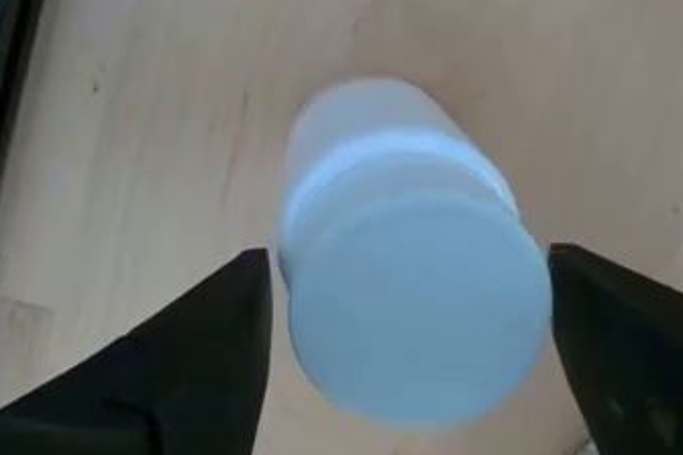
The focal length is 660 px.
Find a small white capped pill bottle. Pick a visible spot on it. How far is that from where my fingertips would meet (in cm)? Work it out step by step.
Where the fingertips would meet: pixel (405, 267), depth ≈ 11.0 cm
Small white capped pill bottle: pixel (412, 251), depth ≈ 8.3 cm
Ahead = object depth − fingertip depth = 8.3 − 11.0 = -2.7 cm
Right of the fingertips ≈ -0.1 cm
Down from the fingertips ≈ -0.6 cm
Straight-line distance = √(ahead² + right² + down²) = √((-2.7)² + (-0.1)² + (-0.6)²) = 2.8 cm
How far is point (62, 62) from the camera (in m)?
0.142
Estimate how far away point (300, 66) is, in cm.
14.5
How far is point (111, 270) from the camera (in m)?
0.156
